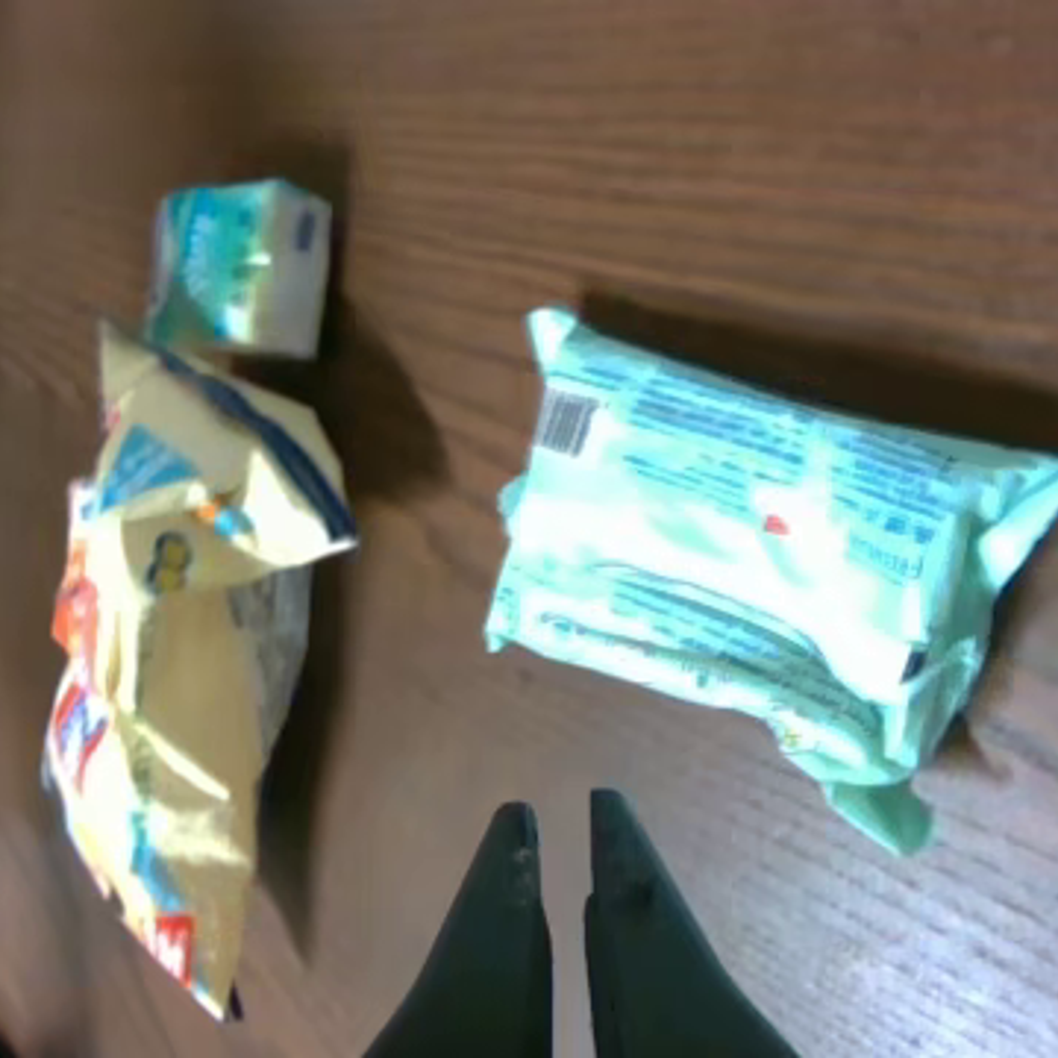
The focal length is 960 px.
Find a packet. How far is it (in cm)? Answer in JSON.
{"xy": [768, 553], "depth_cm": 17.4}
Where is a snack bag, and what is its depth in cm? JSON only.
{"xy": [207, 518], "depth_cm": 26.2}
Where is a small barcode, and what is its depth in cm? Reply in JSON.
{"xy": [565, 415], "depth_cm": 20.5}
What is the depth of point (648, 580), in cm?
19.5
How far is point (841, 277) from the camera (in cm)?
19.2
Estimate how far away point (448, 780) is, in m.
0.277
